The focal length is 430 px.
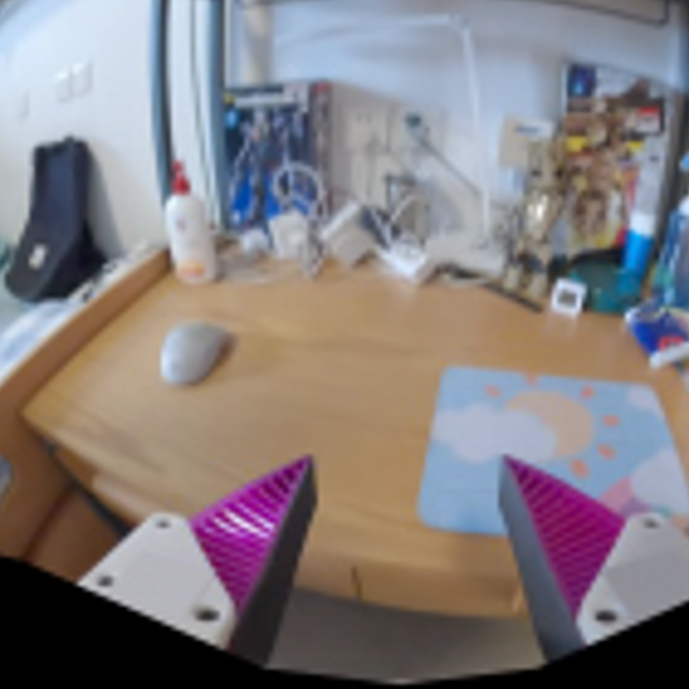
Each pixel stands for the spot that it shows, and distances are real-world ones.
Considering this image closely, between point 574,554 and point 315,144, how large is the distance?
0.833 m

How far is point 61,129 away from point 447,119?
116.8cm

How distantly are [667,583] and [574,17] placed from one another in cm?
83.7

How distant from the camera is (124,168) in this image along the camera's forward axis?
38.72 inches

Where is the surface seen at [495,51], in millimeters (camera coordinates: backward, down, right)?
(-608, -531, 262)

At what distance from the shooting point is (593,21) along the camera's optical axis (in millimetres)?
495

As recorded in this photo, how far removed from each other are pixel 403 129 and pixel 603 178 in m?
0.391

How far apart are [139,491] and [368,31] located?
0.847m

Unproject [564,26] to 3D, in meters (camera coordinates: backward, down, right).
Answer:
(-0.521, -0.556, 0.373)

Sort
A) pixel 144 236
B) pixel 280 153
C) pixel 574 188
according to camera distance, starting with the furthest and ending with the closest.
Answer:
1. pixel 144 236
2. pixel 280 153
3. pixel 574 188

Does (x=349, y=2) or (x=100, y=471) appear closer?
(x=100, y=471)

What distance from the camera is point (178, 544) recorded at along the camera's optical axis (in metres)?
0.095

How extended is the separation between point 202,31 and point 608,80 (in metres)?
0.862

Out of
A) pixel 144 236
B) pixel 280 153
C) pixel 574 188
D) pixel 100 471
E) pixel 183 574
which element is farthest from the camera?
pixel 144 236

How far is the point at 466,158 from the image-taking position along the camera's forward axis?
2.429 feet

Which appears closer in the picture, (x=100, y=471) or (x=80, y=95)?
(x=100, y=471)

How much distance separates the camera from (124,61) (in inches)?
32.29

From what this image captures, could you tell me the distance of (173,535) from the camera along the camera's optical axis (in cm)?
10.0

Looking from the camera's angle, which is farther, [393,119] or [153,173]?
[153,173]

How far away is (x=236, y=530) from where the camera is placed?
0.353 feet

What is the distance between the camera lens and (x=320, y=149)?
78.9 centimetres

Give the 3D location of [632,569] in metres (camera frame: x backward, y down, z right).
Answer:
(-0.070, 0.055, 0.062)

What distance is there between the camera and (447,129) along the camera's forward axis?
0.728m
